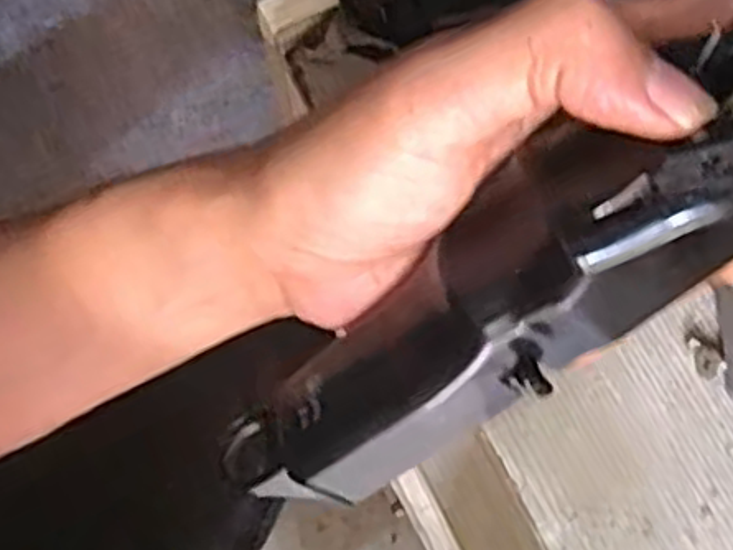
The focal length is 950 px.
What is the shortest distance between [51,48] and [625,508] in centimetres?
36.0

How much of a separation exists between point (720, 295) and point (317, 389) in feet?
0.388

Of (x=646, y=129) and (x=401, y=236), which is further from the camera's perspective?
(x=401, y=236)

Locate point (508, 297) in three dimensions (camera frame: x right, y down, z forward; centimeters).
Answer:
(3.2, 0.5, 21.5)

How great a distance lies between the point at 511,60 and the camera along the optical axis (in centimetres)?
18.3

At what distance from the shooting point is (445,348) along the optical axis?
0.746 feet

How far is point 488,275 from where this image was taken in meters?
0.220

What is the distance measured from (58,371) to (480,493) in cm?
29.1

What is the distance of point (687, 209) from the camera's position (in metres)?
0.192

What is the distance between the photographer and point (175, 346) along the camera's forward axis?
294 millimetres

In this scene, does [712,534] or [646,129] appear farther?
[712,534]

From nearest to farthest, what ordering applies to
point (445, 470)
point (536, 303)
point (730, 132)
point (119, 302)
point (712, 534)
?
point (730, 132) → point (536, 303) → point (712, 534) → point (119, 302) → point (445, 470)

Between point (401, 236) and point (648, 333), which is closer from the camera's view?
point (401, 236)

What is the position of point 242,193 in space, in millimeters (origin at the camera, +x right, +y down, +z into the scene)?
(-30, -20, 230)

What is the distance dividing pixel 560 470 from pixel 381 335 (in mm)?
63

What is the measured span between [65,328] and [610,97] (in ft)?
0.599

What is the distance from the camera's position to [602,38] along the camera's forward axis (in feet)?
0.587

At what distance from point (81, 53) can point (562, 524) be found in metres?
0.351

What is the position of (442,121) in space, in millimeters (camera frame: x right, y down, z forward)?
(15, -31, 190)

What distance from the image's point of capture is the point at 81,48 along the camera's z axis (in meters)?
0.482

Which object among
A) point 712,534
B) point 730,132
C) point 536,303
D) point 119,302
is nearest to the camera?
point 730,132

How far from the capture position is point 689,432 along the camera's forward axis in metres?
0.259

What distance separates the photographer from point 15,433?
33.9cm
